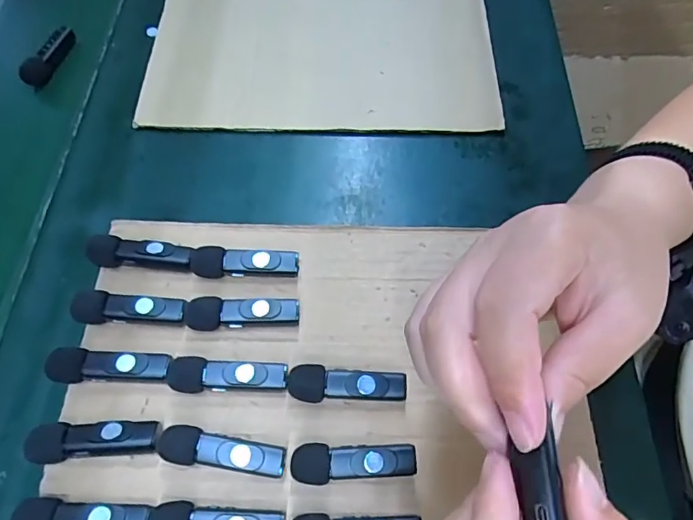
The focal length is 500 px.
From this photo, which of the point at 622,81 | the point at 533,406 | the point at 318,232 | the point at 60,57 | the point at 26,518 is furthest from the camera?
the point at 622,81

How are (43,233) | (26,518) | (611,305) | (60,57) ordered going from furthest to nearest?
(60,57), (43,233), (26,518), (611,305)

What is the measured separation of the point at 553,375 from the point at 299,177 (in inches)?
10.24

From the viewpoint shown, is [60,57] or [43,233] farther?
[60,57]

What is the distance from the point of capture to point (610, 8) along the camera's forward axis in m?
0.684

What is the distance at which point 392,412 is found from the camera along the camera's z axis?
0.282 m

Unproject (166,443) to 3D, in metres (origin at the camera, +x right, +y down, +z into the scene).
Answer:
(-0.093, 0.095, 0.262)

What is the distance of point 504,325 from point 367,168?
0.254 meters

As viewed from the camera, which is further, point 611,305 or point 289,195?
point 289,195

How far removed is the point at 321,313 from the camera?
31.0 centimetres

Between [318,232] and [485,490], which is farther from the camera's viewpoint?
[318,232]

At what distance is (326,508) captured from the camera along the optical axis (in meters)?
0.262

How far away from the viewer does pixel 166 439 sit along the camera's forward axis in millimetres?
264

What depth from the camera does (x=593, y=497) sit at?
0.150 meters

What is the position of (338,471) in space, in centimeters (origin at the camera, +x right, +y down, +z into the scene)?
(-0.4, 10.8, 25.7)

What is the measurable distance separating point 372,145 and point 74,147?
9.36 inches

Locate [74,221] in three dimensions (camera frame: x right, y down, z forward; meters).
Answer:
(-0.198, -0.028, 0.370)

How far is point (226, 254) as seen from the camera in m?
0.312

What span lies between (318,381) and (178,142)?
0.229 meters

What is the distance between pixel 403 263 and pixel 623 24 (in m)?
0.604

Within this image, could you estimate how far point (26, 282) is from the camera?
13.79 inches

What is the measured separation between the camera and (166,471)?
0.268 m

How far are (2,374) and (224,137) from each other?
0.223 metres
